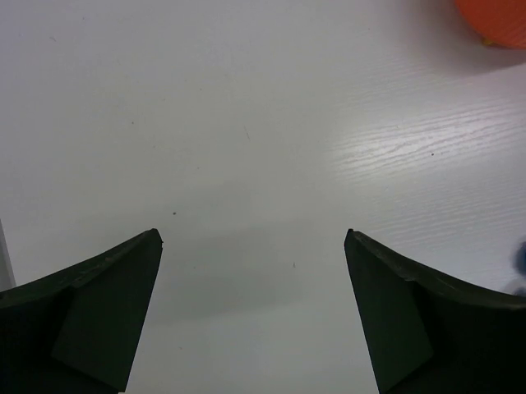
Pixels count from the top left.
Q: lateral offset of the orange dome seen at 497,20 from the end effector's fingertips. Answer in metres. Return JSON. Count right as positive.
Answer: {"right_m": 0.181}
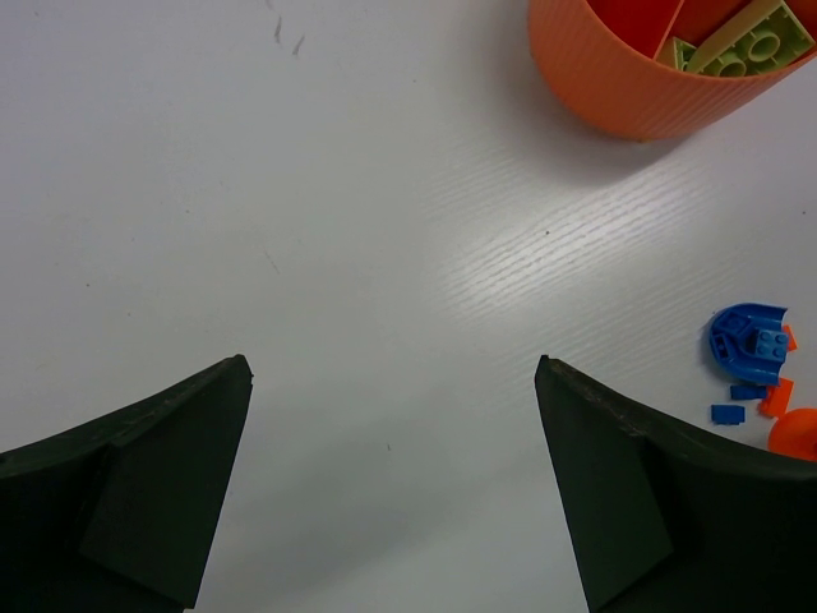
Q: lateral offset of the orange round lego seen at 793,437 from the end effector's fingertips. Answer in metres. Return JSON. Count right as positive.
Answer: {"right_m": 0.237}
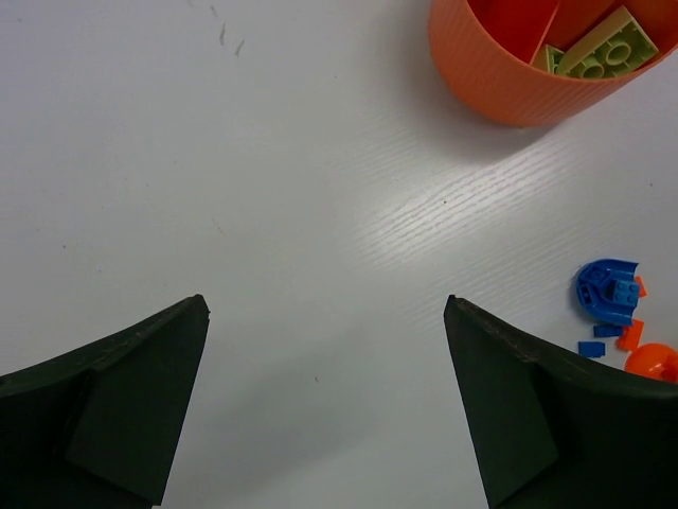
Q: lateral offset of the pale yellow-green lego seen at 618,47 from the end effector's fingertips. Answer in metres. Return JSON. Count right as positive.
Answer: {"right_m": 0.177}
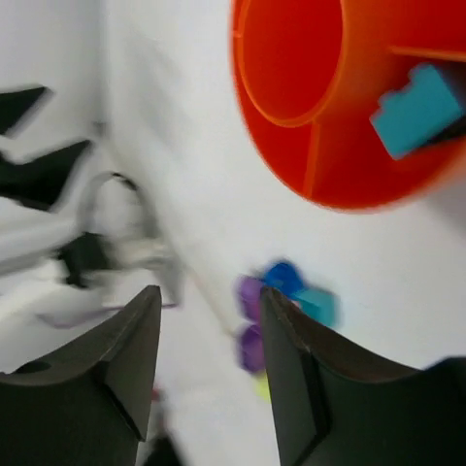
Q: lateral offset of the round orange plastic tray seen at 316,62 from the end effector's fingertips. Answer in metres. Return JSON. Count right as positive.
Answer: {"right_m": 0.052}
